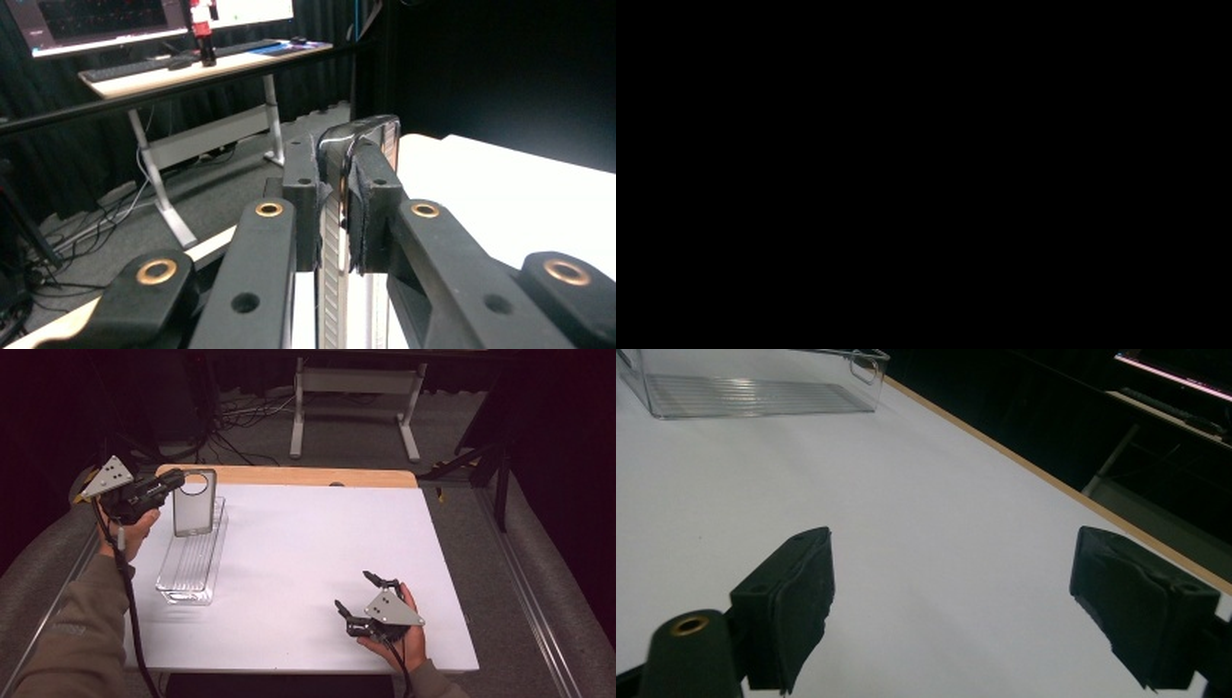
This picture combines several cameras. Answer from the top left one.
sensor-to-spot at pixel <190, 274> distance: 0.06 m
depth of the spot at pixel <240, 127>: 1.85 m
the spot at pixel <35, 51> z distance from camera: 1.14 m
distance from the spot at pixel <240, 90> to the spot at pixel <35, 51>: 1.08 m
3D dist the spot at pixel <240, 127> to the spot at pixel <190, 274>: 1.85 m
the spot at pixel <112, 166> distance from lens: 1.81 m
